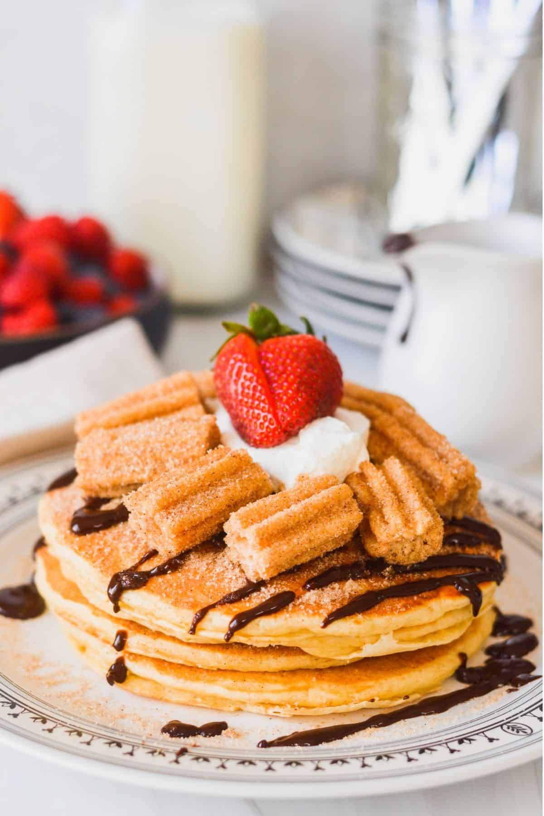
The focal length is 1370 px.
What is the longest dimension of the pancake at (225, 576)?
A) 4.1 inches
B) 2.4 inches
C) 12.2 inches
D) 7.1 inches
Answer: A)
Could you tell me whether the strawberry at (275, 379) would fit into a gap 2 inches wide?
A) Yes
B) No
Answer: A)
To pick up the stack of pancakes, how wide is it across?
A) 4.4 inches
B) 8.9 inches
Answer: A)
